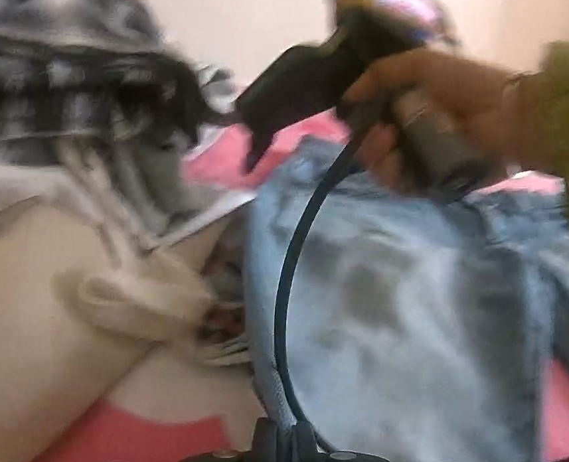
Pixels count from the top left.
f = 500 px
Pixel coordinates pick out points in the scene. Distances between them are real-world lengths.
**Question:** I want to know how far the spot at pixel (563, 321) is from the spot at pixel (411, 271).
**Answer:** About 4.8 in.

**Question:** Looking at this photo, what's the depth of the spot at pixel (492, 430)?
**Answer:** About 9.0 in.

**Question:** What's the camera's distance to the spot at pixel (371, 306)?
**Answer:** About 11.2 in.

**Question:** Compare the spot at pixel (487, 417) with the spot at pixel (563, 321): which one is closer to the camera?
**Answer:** The spot at pixel (487, 417).

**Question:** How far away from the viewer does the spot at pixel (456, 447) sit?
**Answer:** About 8.3 in.

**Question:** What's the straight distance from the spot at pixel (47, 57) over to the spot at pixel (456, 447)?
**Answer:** About 10.5 in.

